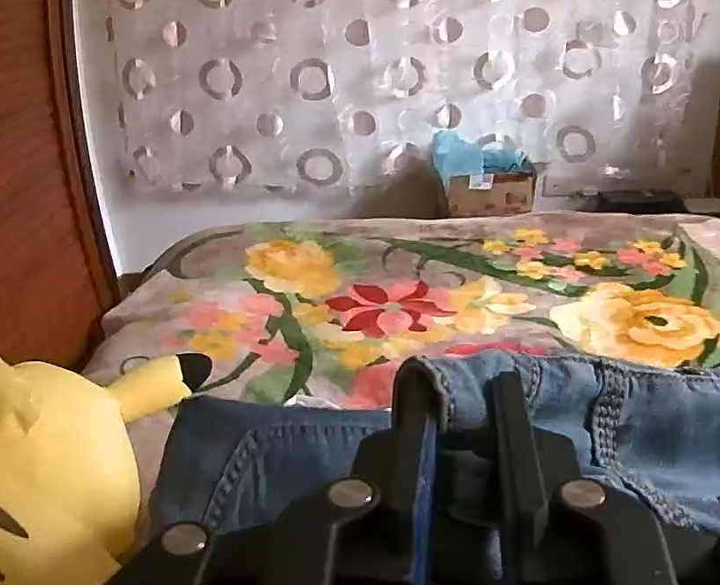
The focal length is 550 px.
Question: The surface at x=104, y=190: less than 5 meters from camera? (yes/no)
Answer: yes

Question: Depth reading at the surface at x=501, y=11?
Answer: The photo places the surface at x=501, y=11 at a depth of 1.62 meters.

Question: Check: the surface at x=653, y=572 nearer than 0.088 meters to camera? (yes/no)
Answer: yes

Question: is the surface at x=585, y=13 closer than 3.6 meters to the camera
(yes/no)
Answer: yes

Question: How distant is the surface at x=104, y=190 from the surface at x=653, y=572?
Answer: The distance of the surface at x=653, y=572 from the surface at x=104, y=190 is about 2.19 meters.

Question: How far is the surface at x=631, y=142 from where the picture was taken?
Answer: The surface at x=631, y=142 is at a depth of 1.79 meters.

